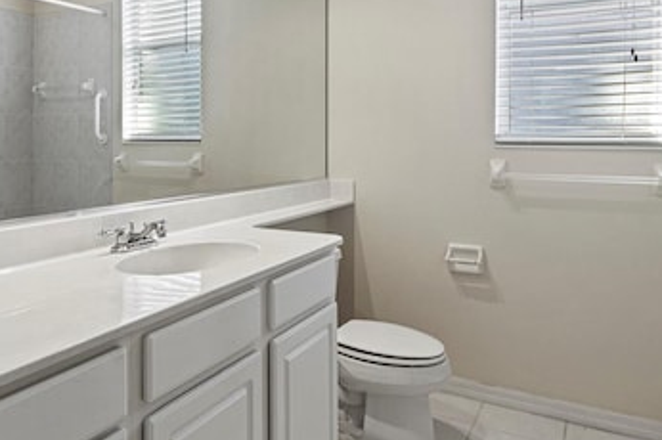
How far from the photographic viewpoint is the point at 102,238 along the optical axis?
67.6 inches

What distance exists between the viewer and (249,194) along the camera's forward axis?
2.40 metres

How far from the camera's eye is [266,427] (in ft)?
5.00

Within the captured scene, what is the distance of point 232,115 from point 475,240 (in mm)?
1188

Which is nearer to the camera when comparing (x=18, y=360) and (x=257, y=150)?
(x=18, y=360)

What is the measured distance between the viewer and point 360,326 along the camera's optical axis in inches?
97.6

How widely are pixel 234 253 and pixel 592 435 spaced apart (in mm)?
1669

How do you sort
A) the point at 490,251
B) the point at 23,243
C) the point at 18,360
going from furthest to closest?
the point at 490,251 > the point at 23,243 > the point at 18,360

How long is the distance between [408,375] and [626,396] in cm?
96

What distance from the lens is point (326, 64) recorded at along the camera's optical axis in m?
2.89

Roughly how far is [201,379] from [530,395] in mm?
1845

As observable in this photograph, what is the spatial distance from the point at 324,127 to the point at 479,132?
0.74 metres

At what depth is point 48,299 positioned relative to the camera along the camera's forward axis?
3.83 ft

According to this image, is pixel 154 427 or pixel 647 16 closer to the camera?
pixel 154 427

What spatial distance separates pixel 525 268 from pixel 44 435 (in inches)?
84.4

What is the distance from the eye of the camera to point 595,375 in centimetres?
259

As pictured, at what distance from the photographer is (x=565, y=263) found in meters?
2.57

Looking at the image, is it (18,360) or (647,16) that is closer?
(18,360)

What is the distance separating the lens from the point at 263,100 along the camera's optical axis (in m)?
2.56

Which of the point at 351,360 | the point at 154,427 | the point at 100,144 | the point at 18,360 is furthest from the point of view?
the point at 351,360

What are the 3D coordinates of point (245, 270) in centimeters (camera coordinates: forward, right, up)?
(143, -21, -12)

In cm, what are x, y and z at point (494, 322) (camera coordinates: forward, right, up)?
(273, 69, -43)

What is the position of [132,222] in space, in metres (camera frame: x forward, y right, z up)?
(1.82, -0.63, -0.01)
